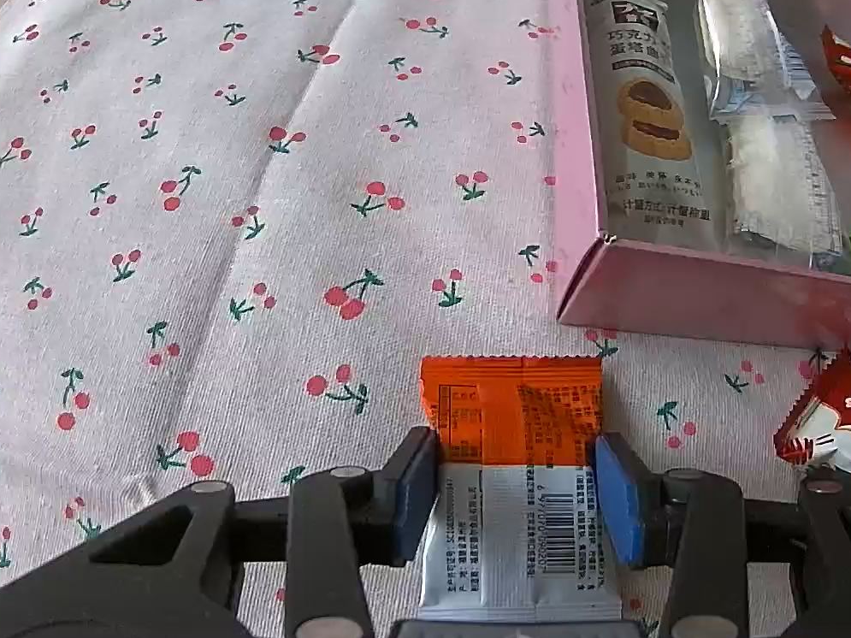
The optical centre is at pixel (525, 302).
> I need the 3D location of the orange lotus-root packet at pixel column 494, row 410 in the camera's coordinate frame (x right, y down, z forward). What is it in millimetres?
(-5, 28, 157)
